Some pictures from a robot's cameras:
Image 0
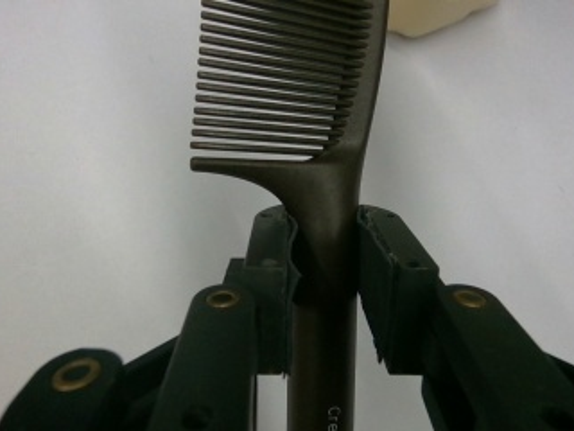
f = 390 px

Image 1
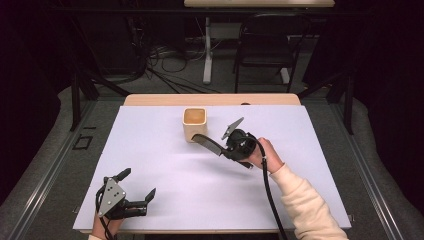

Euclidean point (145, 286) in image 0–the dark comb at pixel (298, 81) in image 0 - 4.5 in
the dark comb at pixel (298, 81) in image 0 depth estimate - 3.2 in
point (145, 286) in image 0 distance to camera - 6.4 in
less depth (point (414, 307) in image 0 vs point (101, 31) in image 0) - point (414, 307) in image 0
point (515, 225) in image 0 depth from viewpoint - 7.0 in
